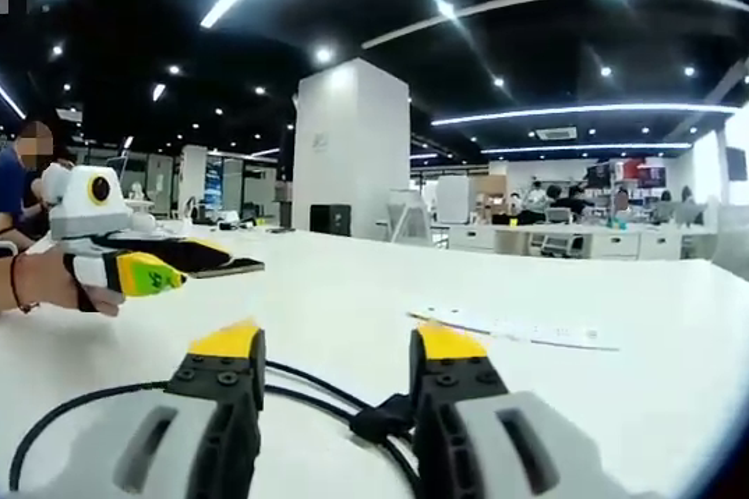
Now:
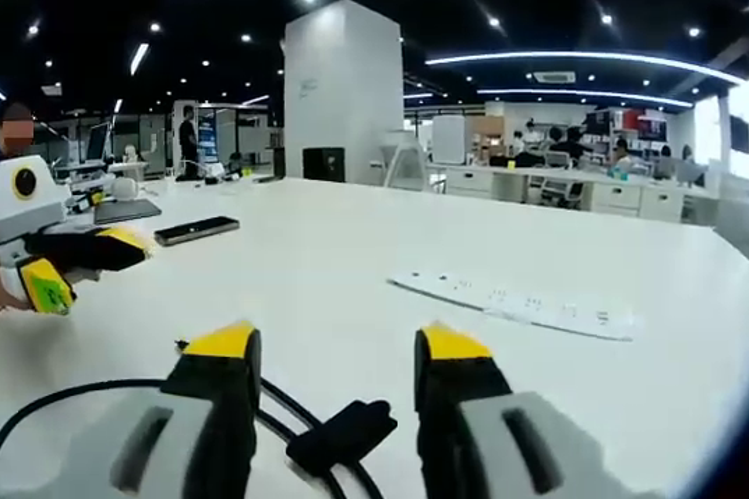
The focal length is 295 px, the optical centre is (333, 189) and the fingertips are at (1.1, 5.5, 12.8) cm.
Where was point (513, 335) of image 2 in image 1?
[515, 351]
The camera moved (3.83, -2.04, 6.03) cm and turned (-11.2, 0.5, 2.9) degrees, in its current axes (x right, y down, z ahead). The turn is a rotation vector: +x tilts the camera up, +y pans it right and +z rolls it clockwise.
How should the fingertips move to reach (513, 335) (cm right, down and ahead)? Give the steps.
In image 1: (515, 351)
Lens distortion: too large to triangulate
Depth ≈ 20.5 cm
Right of the camera ≈ 16.2 cm
Down from the camera ≈ 13.2 cm
Offset = (right, down, depth) − fingertips = (16.2, 13.2, 20.5) − (1.1, 5.5, 12.8) = (15.1, 7.7, 7.7) cm
Between the fingers? no
